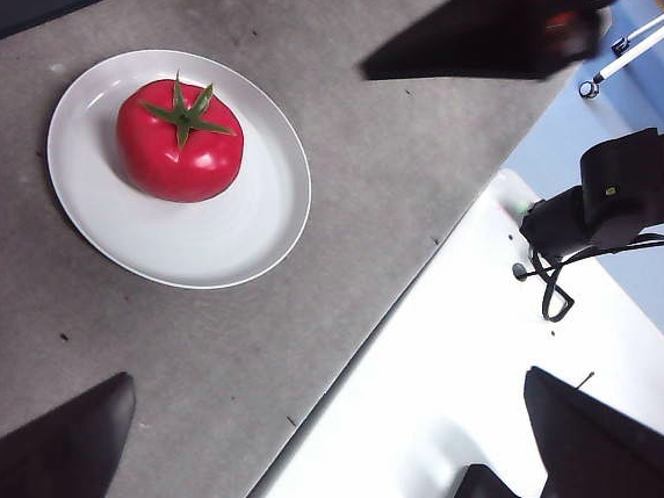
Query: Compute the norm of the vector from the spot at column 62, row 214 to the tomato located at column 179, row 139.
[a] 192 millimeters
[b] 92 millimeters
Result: [b]
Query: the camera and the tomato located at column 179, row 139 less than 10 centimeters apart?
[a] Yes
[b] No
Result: [b]
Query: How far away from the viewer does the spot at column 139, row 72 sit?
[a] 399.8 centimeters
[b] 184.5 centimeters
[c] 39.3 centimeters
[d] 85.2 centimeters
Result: [c]
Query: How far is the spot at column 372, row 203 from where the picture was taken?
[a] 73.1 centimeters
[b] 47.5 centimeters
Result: [b]
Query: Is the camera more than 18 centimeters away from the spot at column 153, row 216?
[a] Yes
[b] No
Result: [a]
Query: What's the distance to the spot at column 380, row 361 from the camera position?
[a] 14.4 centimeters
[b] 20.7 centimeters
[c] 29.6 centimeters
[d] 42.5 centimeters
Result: [d]
